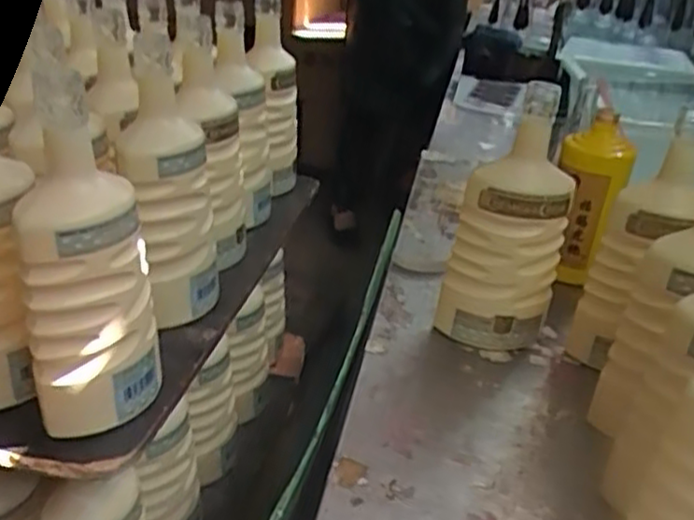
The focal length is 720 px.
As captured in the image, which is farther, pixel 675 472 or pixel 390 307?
pixel 390 307

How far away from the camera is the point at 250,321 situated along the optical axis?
2.883 feet

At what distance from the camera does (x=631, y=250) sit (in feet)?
2.018

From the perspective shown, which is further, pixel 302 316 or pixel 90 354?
pixel 302 316

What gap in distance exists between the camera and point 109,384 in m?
0.508

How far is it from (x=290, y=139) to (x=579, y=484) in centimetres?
50.0

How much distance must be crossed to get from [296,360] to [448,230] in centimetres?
31.5

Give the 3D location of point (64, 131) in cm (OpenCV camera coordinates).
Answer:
(-17.6, -8.1, 45.2)

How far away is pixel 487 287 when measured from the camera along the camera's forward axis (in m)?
0.663

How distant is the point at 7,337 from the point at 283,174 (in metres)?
0.415

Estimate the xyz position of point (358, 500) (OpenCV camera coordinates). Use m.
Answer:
(0.008, 0.172, 0.514)

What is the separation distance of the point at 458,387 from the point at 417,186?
385mm

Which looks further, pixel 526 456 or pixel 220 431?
pixel 220 431

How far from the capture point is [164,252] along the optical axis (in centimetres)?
61.3

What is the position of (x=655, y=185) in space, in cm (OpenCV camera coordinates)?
(25.2, -6.1, 59.4)

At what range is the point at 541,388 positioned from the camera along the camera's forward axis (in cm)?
66.0

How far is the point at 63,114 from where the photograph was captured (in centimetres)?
45.0

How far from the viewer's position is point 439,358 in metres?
0.685

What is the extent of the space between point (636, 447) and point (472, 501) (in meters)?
0.122

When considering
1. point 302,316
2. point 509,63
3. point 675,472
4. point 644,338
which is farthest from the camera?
point 302,316

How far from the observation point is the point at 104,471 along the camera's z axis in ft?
1.630

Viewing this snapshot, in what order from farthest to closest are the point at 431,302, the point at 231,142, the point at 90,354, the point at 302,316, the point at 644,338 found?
1. the point at 302,316
2. the point at 431,302
3. the point at 231,142
4. the point at 644,338
5. the point at 90,354

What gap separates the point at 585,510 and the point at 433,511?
112mm
